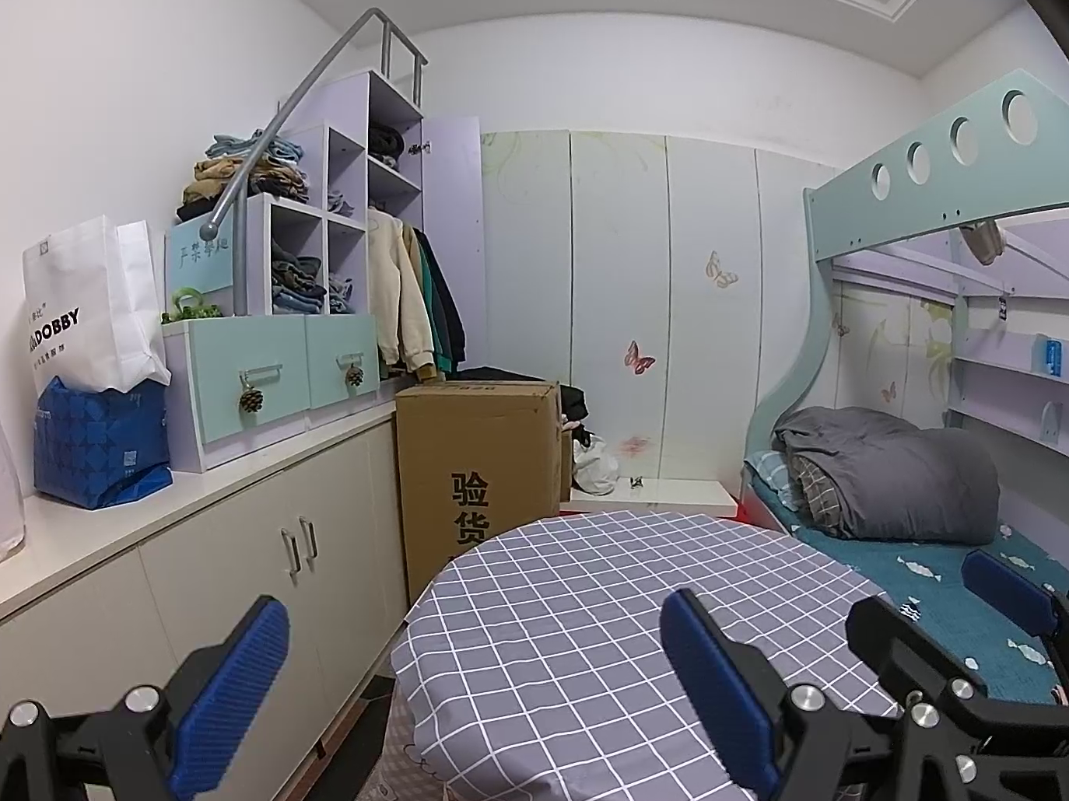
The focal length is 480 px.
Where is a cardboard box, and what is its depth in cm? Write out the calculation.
Position in the image: (478, 449)
Opposite edges: (401, 494), (560, 484)
Span in the image = sqrt((560 - 401)^2 + (494 - 484)^2) = 159 px
Physical span ≈ 46.4 cm
Distance from the camera = focal length * physical span / span in the image = 480 * 46.4 / 159 = 140.1 cm
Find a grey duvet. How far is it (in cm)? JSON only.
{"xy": [859, 449], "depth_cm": 119.5}
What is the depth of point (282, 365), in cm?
101.2
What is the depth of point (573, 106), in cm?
156.5
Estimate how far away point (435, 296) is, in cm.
154.8
